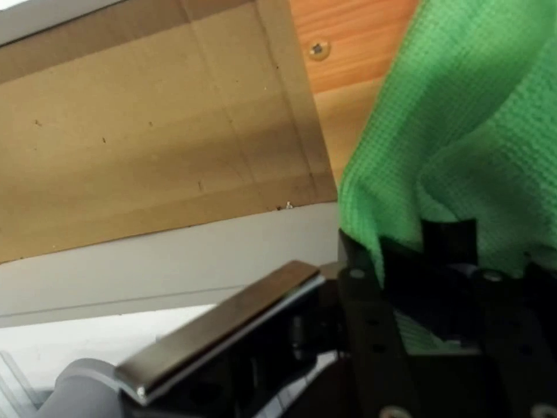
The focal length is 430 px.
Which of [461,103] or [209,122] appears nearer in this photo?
[461,103]

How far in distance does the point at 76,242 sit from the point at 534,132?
0.321m

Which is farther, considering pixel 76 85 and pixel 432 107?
pixel 76 85

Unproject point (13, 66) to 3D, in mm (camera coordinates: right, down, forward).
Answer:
(-169, -91, 282)

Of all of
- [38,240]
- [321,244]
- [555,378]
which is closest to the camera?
[555,378]

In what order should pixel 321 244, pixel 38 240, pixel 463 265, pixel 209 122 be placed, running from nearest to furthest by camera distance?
pixel 463 265
pixel 321 244
pixel 209 122
pixel 38 240

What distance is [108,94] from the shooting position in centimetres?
27.7

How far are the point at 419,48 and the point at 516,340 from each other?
93 mm

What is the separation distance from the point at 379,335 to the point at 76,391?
8.20 inches

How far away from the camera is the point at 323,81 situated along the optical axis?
0.491 feet

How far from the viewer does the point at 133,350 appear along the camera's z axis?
234 millimetres

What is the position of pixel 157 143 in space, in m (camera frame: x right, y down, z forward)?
(-0.079, -0.043, 0.285)

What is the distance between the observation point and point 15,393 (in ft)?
0.935

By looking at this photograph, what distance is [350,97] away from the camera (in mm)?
151

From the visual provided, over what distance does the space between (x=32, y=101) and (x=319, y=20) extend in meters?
0.233

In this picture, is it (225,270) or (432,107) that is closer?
(432,107)

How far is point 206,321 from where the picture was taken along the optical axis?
4.11 inches

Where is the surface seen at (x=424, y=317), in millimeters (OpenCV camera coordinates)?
(46, 34, 131)

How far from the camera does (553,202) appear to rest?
12.9 cm

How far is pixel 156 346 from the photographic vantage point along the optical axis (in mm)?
95

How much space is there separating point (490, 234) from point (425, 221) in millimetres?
22

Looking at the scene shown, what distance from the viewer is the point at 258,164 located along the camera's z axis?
275 millimetres

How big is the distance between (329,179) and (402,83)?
5.13 inches
